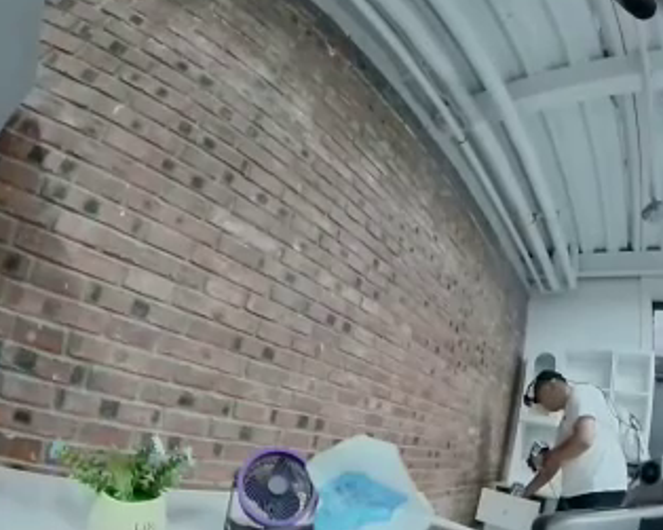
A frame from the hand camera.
From the viewpoint of this photo, the plant pot at (127, 516) is 31.9 centimeters away.
In this image, the depth of the spot at (368, 269) is roughly 120.3 centimeters.
The estimated distance from the plant pot at (127, 516) to the spot at (252, 503) is 20.7 centimeters.
The spot at (444, 248) sits 164.3 centimeters from the camera.
